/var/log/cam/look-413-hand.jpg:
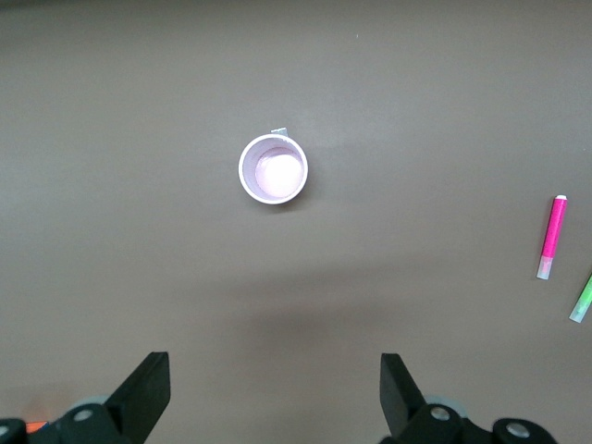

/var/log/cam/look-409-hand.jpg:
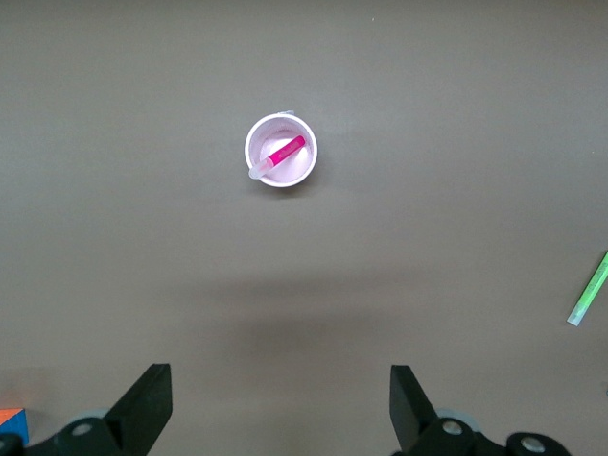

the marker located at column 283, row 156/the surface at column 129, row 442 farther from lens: The marker located at column 283, row 156.
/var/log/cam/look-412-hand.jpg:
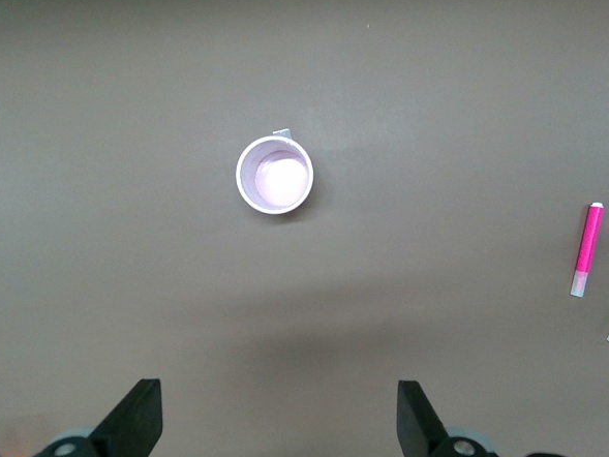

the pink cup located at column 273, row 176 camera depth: 55.0 centimetres.
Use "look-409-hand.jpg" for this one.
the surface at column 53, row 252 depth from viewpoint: 57.3 centimetres.
